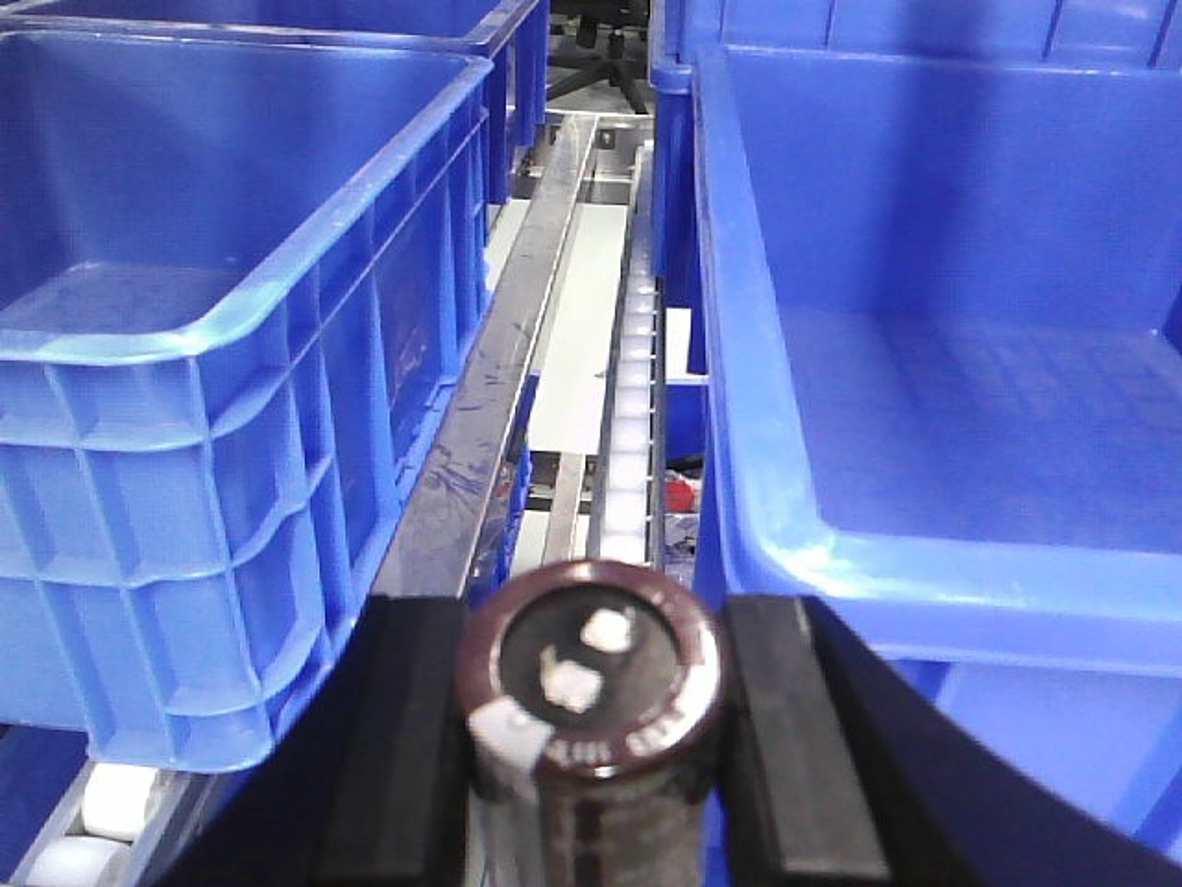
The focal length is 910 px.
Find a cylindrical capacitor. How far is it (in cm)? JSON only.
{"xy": [588, 679], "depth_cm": 9.4}
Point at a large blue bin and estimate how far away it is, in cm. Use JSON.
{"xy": [506, 32], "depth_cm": 62.2}
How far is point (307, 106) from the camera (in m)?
0.601
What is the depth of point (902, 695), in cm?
8.9
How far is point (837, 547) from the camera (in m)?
0.171
